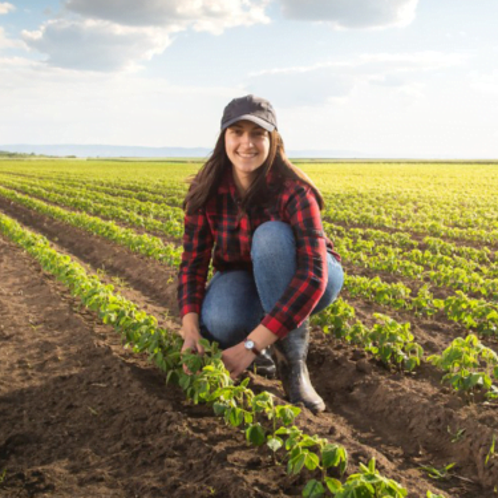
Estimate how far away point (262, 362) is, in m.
4.516
